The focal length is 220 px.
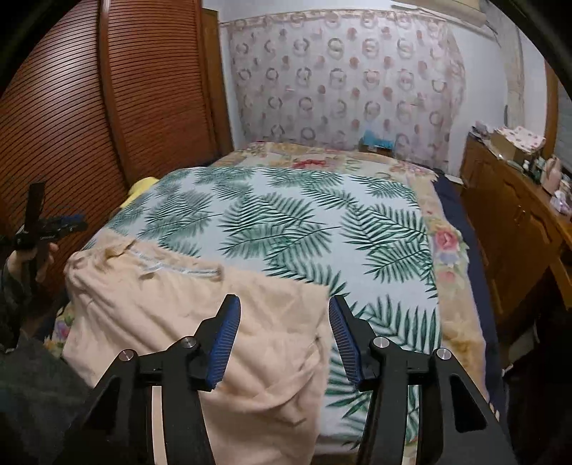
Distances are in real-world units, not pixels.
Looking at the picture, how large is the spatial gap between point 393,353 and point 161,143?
128.7 cm

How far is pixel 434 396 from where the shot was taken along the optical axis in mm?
50

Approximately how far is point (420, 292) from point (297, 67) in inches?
86.70

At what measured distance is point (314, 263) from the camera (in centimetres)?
33.5

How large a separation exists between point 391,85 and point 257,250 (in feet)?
6.695

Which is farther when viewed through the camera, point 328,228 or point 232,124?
point 232,124

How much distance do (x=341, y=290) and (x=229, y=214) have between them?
0.273 meters

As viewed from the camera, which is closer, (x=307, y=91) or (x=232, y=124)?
(x=307, y=91)

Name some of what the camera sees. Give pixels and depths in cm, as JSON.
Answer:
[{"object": "patterned curtain", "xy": [343, 82], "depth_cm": 158.5}, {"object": "leaf-print blanket", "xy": [286, 221], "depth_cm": 41.2}]

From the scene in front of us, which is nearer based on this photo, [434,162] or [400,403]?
[400,403]

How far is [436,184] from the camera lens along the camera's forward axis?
3.535 feet

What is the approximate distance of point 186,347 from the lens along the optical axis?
7.2 centimetres

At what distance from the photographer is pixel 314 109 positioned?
1.858m

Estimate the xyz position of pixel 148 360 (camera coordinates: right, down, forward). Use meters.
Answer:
(-0.053, 0.045, 0.066)

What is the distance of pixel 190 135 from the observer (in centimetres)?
115.7

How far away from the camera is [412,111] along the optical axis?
1500 mm

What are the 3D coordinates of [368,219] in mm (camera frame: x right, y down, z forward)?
(158, -47, 397)

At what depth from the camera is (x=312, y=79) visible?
5.437 feet
